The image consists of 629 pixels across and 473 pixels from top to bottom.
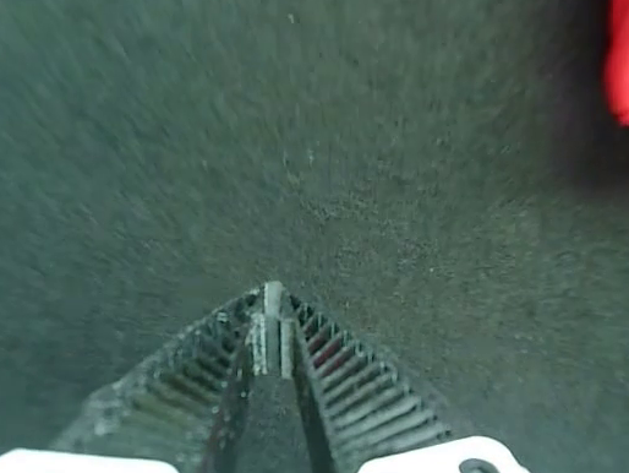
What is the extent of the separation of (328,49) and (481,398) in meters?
0.119

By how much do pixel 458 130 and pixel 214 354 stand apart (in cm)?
10.3

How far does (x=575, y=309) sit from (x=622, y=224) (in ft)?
0.096

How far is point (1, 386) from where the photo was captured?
0.188 m

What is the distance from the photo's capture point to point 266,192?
0.171 m

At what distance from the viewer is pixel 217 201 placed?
0.172m

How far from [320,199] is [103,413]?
100 millimetres

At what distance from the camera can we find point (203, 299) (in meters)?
0.178

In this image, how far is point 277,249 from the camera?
17.4cm

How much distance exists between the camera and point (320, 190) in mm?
171

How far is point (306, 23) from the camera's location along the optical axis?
6.37 inches

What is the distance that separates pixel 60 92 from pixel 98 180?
2.9 centimetres

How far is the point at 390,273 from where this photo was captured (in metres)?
0.174

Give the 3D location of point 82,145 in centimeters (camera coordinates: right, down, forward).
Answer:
(-7.1, -2.8, 17.3)

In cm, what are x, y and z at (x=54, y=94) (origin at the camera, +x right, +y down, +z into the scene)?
(-7.9, -4.3, 17.0)

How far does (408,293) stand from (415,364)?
2.3 cm

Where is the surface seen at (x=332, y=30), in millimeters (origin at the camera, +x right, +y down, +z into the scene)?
(5, -61, 162)

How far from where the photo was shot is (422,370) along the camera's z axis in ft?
0.587
